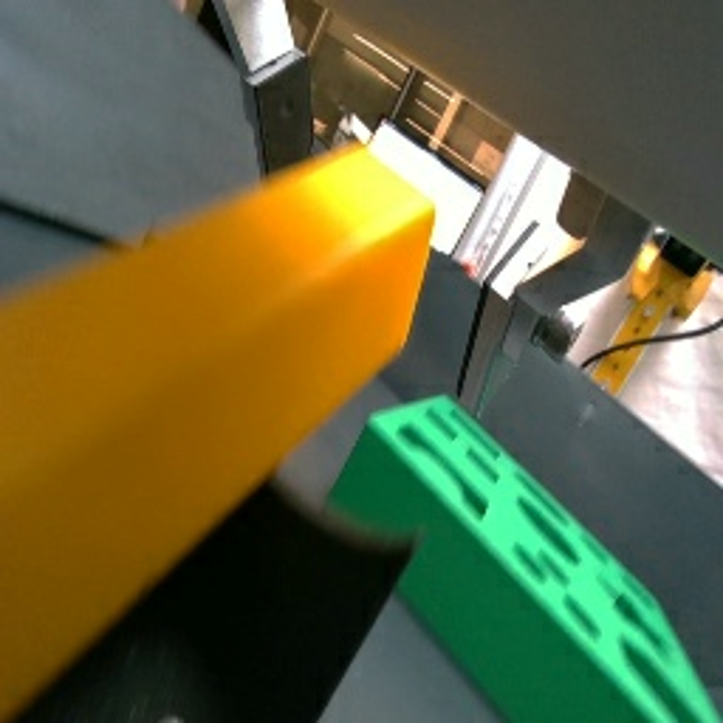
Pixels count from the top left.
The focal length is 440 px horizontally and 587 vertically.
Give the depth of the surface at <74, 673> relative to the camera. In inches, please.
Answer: 4.3 in
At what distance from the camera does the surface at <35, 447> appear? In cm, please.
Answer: 6.5 cm
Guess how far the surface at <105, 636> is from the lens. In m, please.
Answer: 0.120 m
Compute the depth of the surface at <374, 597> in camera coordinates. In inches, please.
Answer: 4.4 in
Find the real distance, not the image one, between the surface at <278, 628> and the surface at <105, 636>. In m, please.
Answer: 0.047 m
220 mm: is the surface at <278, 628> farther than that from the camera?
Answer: no
